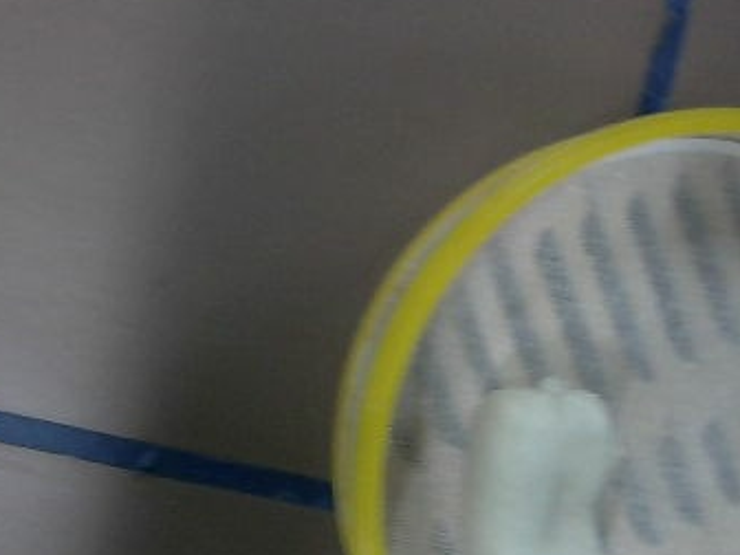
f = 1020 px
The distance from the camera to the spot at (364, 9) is 36.2 cm.
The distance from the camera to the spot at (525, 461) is 30.2 cm.
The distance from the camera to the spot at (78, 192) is 36.1 cm.
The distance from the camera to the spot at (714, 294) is 33.2 cm.
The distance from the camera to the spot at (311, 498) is 37.1 cm.
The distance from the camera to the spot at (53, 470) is 36.6 cm.
